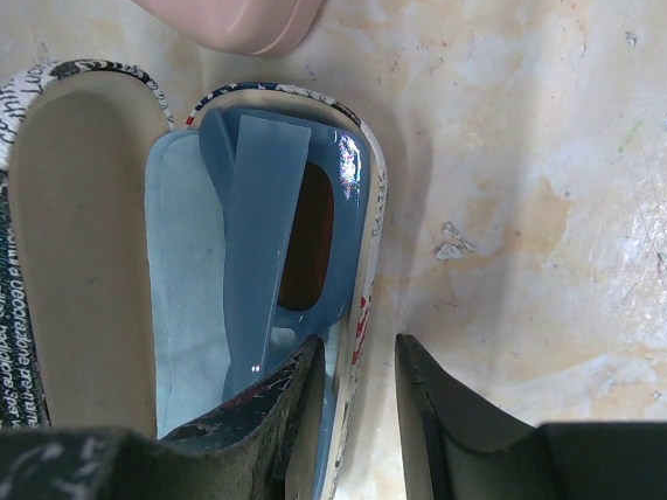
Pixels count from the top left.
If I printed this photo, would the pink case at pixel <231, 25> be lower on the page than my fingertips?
Nope.
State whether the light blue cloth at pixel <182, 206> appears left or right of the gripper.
The light blue cloth at pixel <182, 206>? left.
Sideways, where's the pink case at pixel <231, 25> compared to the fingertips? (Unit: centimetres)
Probably 2.9 cm left.
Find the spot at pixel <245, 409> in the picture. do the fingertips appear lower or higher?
The fingertips are higher in the picture.
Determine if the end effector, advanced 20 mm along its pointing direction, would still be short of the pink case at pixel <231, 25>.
yep
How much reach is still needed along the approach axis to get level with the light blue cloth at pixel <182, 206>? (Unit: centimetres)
About 1.1 cm.
